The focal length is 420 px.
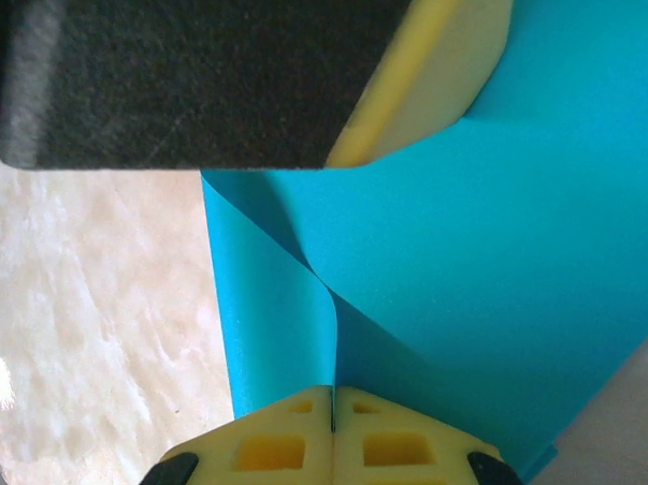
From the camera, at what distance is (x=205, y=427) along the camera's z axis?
0.122 meters

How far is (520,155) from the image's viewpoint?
0.073m

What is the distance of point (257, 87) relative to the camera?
0.044 meters

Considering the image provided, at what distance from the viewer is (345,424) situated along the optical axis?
7.3cm

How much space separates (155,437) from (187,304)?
0.158ft

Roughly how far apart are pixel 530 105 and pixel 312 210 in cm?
4.9

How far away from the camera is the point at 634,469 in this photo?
65 millimetres

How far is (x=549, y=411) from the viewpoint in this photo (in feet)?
0.234

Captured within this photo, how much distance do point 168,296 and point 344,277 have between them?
0.213 feet

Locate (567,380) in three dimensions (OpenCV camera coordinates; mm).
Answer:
(41, 23, 70)

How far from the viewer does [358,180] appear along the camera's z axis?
0.301 ft

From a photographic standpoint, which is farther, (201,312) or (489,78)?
(201,312)

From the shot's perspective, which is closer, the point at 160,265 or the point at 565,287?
the point at 565,287

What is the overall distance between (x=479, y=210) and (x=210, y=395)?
9.0cm

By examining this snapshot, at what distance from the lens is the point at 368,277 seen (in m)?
0.090

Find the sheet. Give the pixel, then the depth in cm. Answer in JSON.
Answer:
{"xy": [500, 256], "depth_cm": 7.6}

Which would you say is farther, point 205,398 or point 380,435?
point 205,398

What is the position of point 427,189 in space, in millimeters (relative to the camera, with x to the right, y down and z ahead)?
(20, -10, 83)
